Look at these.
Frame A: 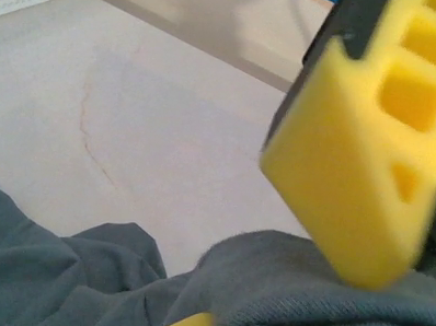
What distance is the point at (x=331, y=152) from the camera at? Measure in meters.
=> I'd estimate 0.071 meters.
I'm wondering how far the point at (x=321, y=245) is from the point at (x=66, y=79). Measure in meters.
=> Approximately 0.479 meters.
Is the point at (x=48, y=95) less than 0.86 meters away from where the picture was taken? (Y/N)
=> Y
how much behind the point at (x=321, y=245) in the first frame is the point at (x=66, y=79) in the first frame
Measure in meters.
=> The point at (x=66, y=79) in the first frame sits 0.424 meters further back.
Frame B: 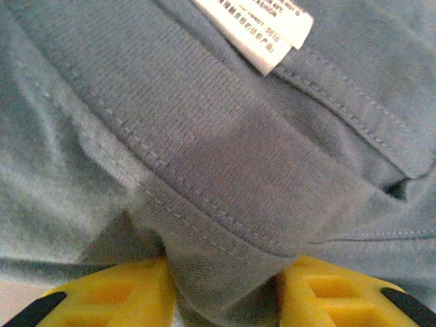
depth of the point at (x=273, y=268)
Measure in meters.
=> I'd estimate 0.075 meters.
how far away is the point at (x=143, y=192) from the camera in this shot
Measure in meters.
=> The camera is 0.070 meters from the point at (x=143, y=192).
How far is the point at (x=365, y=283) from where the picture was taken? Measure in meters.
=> Approximately 0.067 meters.
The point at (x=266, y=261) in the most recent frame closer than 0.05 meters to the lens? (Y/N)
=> N
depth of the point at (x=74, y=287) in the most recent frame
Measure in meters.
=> About 0.066 meters.
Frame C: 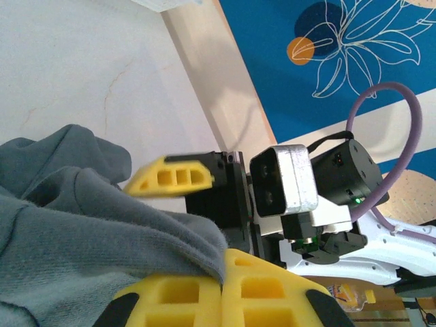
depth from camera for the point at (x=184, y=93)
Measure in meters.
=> Estimated at 0.629 meters.
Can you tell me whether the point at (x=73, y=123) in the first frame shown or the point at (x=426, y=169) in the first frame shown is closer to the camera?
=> It's the point at (x=426, y=169) in the first frame shown.
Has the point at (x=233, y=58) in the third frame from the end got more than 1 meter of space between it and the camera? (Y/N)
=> N
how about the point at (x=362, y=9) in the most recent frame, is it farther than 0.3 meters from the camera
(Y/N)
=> Y
